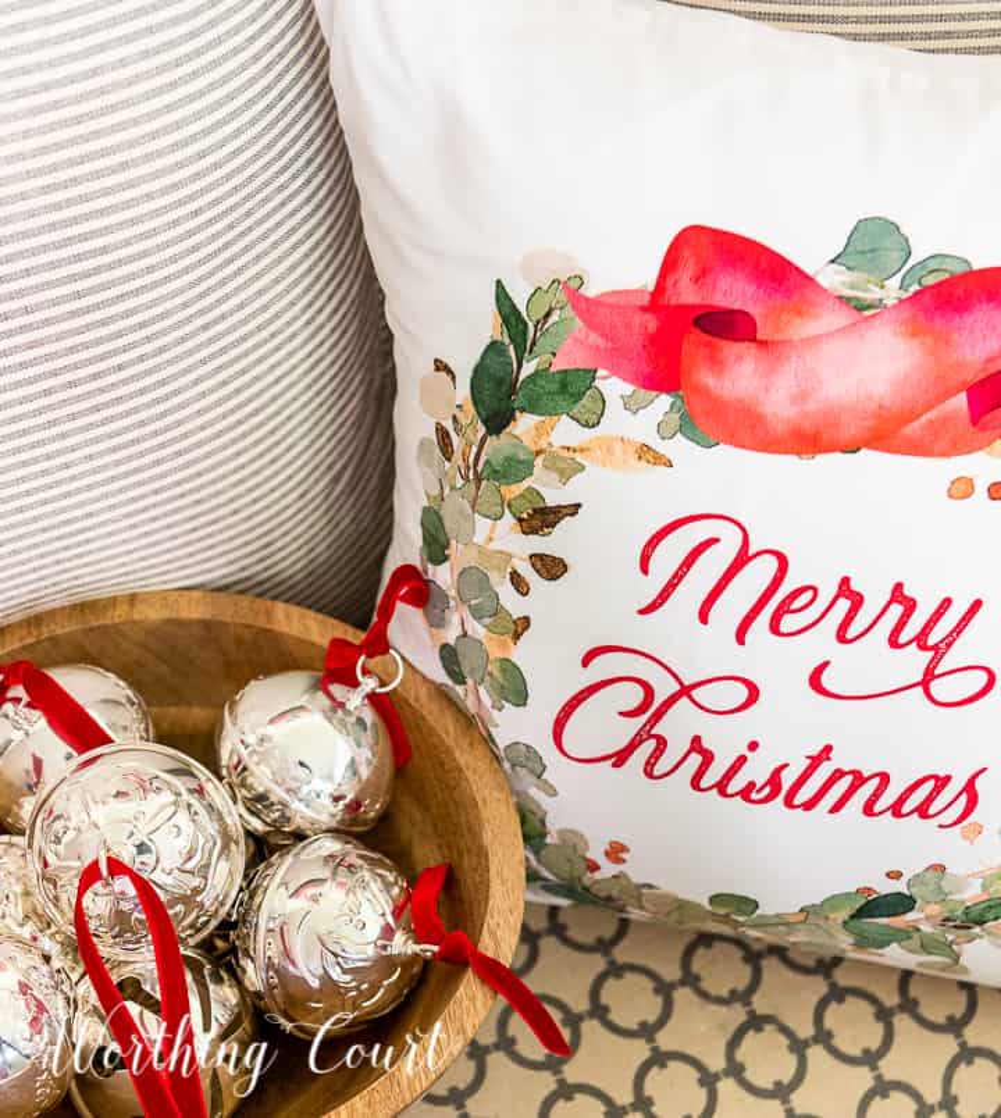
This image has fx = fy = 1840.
Where along the depth axis is the silver jingle bell at (145, 839), counting from the camera in millimeters? Tell me briefly. Roughly 638 mm.
Please report the distance between the lens and the red velvet ribbon at (378, 647). Report lengths in millimeters. Answer in a sentence. I'd say 703 mm.
How far into the scene is the surface at (887, 192), counting from the camera in millimeters? Tell me briefly. About 585 mm from the camera.
Where along the depth axis is the surface at (752, 353), counting from the camera in millimeters? Tell me briefly. 596 mm from the camera.
What's the distance from my viewpoint to the surface at (816, 755) in millimeters? Tell me briefly. About 646 mm from the camera.
Check: the surface at (285, 102) nearer than 290 mm to camera? (Y/N) N
